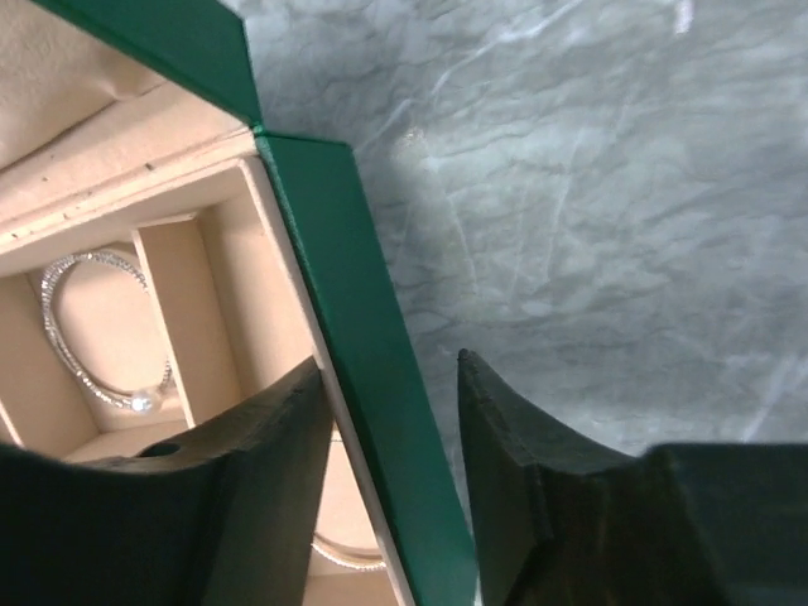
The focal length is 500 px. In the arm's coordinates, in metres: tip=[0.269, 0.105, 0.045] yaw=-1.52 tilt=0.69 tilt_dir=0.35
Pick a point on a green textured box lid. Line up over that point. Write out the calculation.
Green textured box lid: at (192, 41)
Going straight down, the gripper lands at: (395, 361)
Gap right in the picture ≈ -0.029 m
Gap up in the picture ≈ 0.081 m
Picture right, in the arm's axes = (cos(yaw), sin(yaw)) = (cos(-1.52), sin(-1.52)) = (0.051, -0.999)
Picture up, in the arm's axes = (-sin(yaw), cos(yaw)) = (0.999, 0.051)
Move = gap right × picture right + gap up × picture up = -0.029 × (0.051, -0.999) + 0.081 × (0.999, 0.051) = (0.079, 0.033) m
Target = tip + move = (0.269, 0.105) + (0.079, 0.033) = (0.348, 0.138) m
Length of the move = √(0.079² + 0.033²) = 0.086 m
Already lined up (within 0.02 m)? 0.086 ≥ 0.02, so no
